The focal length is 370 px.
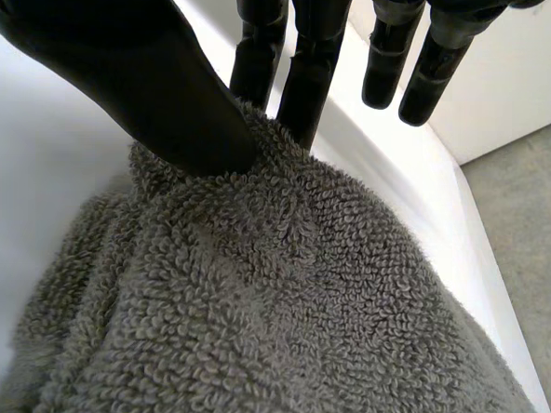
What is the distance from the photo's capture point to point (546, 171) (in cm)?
71.9

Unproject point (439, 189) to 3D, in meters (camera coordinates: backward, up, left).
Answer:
(-0.601, 0.028, -0.268)

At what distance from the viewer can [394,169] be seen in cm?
49.8

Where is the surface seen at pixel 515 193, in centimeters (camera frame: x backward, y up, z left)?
(-74.0, 2.6, -48.3)

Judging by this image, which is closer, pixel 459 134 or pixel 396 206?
pixel 396 206

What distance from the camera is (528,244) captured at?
26.53 inches

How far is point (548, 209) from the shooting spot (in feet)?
2.228

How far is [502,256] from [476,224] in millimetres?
75

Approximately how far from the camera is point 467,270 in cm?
53.5

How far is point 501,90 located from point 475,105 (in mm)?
49

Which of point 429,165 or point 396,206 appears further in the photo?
point 429,165

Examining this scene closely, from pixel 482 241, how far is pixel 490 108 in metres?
0.268

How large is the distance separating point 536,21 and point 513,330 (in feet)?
1.620

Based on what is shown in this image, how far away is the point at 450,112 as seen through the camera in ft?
2.419

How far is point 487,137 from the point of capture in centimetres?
78.5

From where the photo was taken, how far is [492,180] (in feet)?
2.596

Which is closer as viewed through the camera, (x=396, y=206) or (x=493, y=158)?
(x=396, y=206)

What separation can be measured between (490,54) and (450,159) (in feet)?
0.744

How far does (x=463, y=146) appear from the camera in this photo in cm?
80.6

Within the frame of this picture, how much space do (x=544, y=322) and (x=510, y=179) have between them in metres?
0.302

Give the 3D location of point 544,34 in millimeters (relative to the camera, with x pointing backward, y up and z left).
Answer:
(-604, 284, -446)
